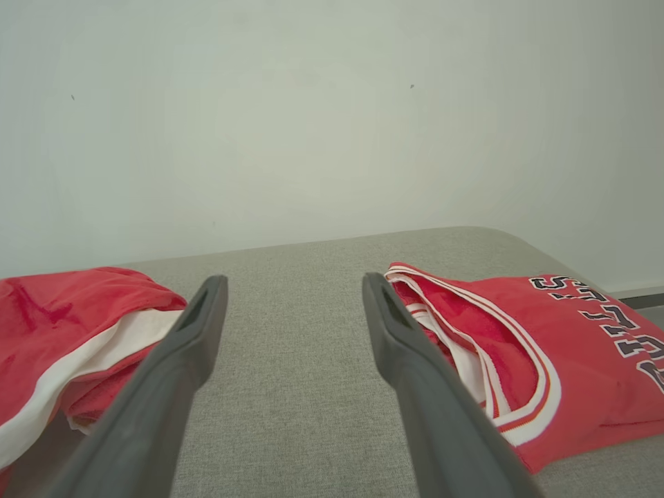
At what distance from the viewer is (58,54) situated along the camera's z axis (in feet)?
1.697

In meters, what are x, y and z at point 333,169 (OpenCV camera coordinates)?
(0.002, -0.144, 0.629)

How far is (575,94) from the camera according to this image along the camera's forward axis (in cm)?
61.4

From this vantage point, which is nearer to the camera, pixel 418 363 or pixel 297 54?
pixel 418 363

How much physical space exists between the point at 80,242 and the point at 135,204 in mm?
147

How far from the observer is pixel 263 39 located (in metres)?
0.544

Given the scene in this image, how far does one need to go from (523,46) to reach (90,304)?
0.699 metres

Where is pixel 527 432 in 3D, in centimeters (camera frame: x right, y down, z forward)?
(10.6, 10.0, 18.1)

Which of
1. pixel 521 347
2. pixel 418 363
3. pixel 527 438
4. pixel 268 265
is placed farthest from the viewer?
pixel 268 265

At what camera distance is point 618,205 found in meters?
0.702

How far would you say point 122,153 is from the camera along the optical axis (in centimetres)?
58.1

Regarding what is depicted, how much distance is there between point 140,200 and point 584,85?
0.806m

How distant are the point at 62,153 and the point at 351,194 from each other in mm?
523

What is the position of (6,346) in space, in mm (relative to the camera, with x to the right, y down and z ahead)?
(-211, 62, 195)

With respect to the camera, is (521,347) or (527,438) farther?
(521,347)

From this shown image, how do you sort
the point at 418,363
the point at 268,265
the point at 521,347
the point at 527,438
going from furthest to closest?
the point at 268,265 > the point at 521,347 > the point at 527,438 > the point at 418,363

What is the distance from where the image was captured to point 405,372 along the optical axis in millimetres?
76

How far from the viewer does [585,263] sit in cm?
75.2

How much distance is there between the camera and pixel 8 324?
20.6 centimetres

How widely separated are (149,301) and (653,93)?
2.784 ft

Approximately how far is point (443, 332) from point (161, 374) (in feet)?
0.763

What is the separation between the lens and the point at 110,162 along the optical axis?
58.4cm
